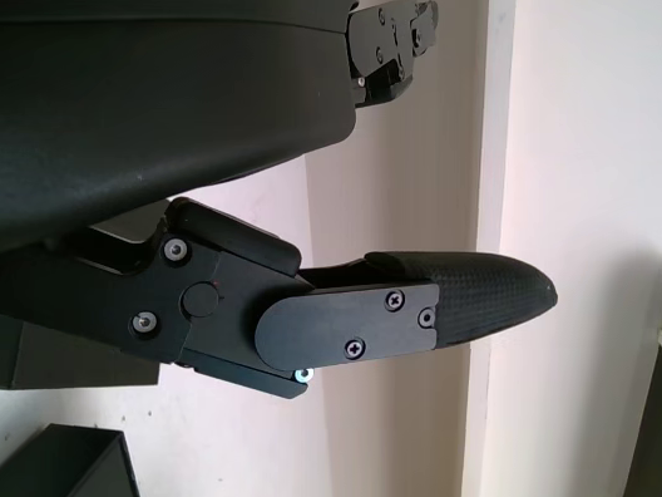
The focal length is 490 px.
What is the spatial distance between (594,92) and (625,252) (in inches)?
7.73

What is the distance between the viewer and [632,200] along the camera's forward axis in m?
0.58

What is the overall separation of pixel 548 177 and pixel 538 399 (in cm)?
30.4

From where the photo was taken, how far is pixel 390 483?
736 millimetres

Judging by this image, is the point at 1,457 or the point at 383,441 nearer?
the point at 1,457

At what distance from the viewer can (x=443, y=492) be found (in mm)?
729

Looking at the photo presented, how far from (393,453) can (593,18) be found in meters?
0.60

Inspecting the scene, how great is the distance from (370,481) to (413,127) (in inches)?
20.27

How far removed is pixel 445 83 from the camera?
557 millimetres

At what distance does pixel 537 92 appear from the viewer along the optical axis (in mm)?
545

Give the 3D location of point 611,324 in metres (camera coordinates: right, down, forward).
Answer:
(0.354, 0.096, 0.632)

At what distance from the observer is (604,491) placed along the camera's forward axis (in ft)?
2.37

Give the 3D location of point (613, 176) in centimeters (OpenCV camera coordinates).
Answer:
(32.4, -8.3, 57.1)

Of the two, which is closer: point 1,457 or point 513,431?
point 1,457

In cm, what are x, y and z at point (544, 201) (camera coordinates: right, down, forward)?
(25.1, -5.5, 58.4)

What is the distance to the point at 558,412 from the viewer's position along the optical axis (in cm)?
67.9

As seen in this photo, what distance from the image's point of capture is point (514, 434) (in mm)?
695

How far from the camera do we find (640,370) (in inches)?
25.70

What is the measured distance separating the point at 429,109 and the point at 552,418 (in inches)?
17.75

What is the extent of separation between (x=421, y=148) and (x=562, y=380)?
14.29 inches
